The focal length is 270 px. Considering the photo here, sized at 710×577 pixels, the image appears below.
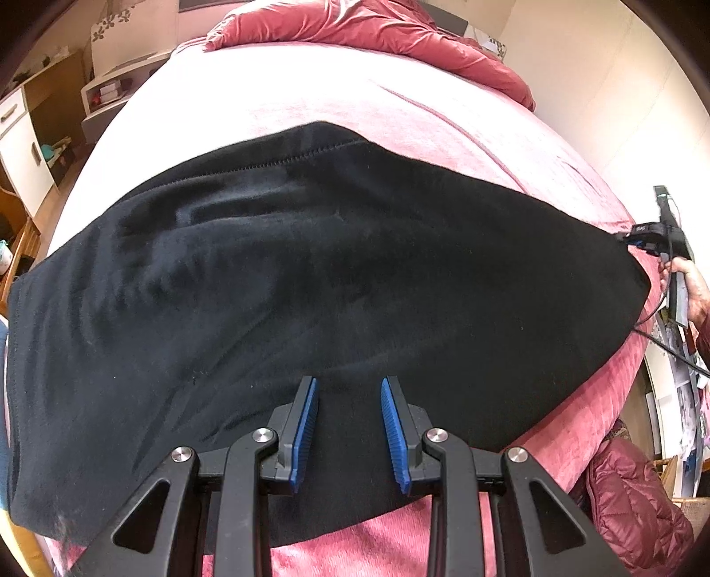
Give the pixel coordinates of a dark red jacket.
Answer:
(634, 501)

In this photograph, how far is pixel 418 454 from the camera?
0.232ft

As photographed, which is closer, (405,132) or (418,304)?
(418,304)

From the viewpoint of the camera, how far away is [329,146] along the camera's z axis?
17.4 centimetres

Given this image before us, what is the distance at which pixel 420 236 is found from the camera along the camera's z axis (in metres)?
0.171

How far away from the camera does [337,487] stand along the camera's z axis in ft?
0.340

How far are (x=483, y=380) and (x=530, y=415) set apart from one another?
0.053 m

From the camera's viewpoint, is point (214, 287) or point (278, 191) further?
point (278, 191)

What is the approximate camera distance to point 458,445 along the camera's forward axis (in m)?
0.069

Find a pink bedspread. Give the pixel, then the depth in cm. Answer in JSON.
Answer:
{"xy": [310, 89], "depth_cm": 31.6}

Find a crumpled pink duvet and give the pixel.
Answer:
[377,26]

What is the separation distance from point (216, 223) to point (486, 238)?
0.189m

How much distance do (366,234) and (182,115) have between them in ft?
1.082

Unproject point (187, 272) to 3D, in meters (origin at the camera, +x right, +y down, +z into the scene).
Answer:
(-0.089, -0.020, 0.131)

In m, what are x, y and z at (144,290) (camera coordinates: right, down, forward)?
(-0.116, -0.011, 0.123)

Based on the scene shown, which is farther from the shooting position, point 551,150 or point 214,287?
point 551,150

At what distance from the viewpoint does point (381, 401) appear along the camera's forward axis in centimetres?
11.7

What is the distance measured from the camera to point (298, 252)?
145mm

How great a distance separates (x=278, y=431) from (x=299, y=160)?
167mm

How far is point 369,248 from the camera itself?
155 millimetres
